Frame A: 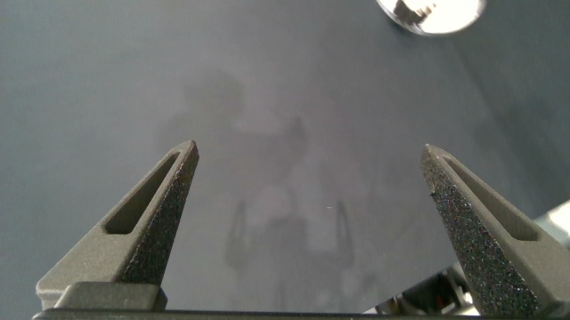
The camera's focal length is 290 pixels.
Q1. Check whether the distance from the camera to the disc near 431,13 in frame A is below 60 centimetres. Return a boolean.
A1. true

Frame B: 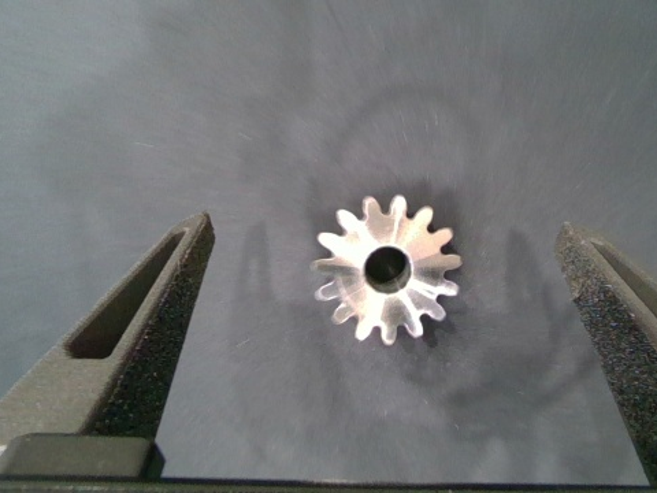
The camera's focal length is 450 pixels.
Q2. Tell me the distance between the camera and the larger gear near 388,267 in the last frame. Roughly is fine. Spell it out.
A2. sixteen centimetres

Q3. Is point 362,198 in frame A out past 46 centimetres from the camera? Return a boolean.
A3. false

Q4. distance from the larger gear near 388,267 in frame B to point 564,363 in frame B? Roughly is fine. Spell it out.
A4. nine centimetres

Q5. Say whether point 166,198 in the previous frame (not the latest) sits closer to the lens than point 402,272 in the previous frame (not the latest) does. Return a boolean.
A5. true

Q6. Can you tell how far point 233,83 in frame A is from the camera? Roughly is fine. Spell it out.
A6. thirty-two centimetres

